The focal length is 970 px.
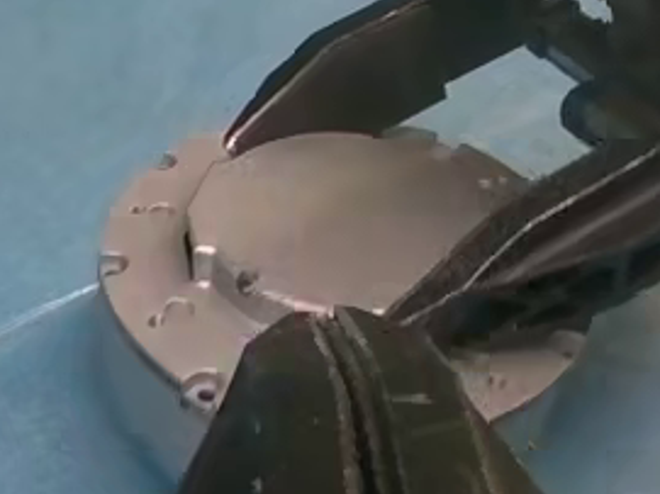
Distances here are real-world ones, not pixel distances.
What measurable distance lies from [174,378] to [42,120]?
0.11 meters

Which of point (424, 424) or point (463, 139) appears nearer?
point (424, 424)

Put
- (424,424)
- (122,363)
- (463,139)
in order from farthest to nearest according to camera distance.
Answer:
1. (463,139)
2. (122,363)
3. (424,424)

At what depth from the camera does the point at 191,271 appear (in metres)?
0.18

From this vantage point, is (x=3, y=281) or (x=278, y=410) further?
(x=3, y=281)

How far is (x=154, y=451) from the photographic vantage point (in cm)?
17.8

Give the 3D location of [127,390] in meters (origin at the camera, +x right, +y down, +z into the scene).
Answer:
(-0.038, 0.027, 0.177)

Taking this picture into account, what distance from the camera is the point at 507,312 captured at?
0.508 ft

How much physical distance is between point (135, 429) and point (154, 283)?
0.096ft

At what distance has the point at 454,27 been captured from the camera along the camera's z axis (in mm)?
202

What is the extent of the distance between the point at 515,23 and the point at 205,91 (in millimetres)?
90

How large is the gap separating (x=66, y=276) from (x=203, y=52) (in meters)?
0.09

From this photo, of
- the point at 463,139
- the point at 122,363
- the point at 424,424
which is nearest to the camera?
the point at 424,424

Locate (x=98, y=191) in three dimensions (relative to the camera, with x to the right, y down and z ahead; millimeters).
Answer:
(-55, -13, 228)

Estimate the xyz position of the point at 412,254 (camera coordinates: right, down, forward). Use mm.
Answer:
(14, 1, 171)

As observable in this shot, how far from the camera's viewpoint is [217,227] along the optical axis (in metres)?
0.18

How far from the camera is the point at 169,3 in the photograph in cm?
29.3

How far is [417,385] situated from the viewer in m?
0.08

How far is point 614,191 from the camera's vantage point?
6.01 inches

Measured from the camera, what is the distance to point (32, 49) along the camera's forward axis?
26.7 centimetres

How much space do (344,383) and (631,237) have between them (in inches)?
3.27

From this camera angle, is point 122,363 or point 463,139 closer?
point 122,363
